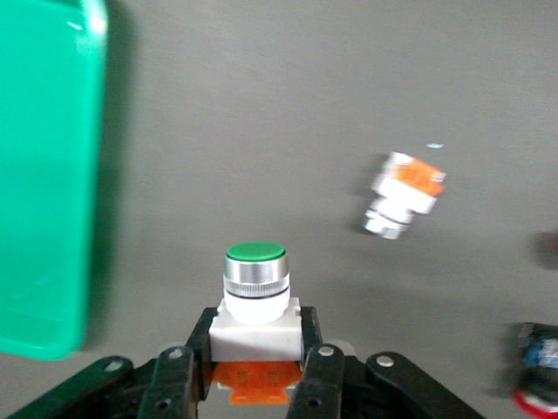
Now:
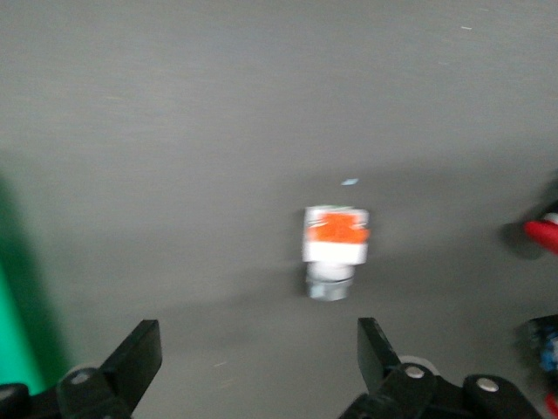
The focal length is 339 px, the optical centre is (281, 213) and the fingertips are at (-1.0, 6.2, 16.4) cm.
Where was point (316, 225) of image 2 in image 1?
[399, 166]
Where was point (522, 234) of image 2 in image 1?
[553, 245]
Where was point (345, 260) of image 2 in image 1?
[412, 206]
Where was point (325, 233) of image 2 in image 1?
[405, 175]
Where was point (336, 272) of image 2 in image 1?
[398, 213]
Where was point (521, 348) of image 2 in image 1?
[508, 344]
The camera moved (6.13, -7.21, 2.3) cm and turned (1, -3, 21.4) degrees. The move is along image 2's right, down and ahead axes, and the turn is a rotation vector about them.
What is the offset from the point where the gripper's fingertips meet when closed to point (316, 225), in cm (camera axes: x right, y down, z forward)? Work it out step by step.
In image 1: (399, 166)
Lens distortion: small
Corrected for the turn = (399, 166) rotated by (-1, 3, -21.4) degrees = (394, 127)
Shift in y = 127 - 225 = -98 px
Pixels from centre = 127 - 213 = -86 px
Depth = (focal length · move down - pixels from centre · move ahead) / shift = (339 · (-7.21) - (-86) · 2.3) / (-98) = (-2444.19 - (-197.8)) / (-98) = -2246.39 / (-98) = 22.9 cm
Right of the camera = (x - centre x) · depth / focal length = (316 - 281) · 22.9 / 339 = 2.4 cm
Down from the camera = (y - centre y) · depth / focal length = (225 - 213) · 22.9 / 339 = 0.8 cm
Offset = (right, down, depth) - fingertips = (2.4, 0.8, 22.9) - (-1.0, 6.2, 16.4) = (3.4, -5.4, 6.5) cm
Between the fingers? no
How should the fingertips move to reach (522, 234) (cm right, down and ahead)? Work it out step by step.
In image 1: (553, 245)
Lens distortion: small
Corrected for the turn = (553, 245) rotated by (-1, 3, -21.4) degrees = (577, 143)
Shift in y = 143 - 234 = -91 px
Pixels from centre = 143 - 213 = -70 px
Depth = (focal length · move down - pixels from centre · move ahead) / shift = (339 · (-7.21) - (-70) · 2.3) / (-91) = (-2444.19 - (-161)) / (-91) = -2283.19 / (-91) = 25.1 cm
Right of the camera ≈ 18.1 cm
Down from the camera ≈ 1.6 cm
Offset = (right, down, depth) - fingertips = (18.1, 1.6, 25.1) - (-1.0, 6.2, 16.4) = (19.1, -4.6, 8.7) cm
Between the fingers? no
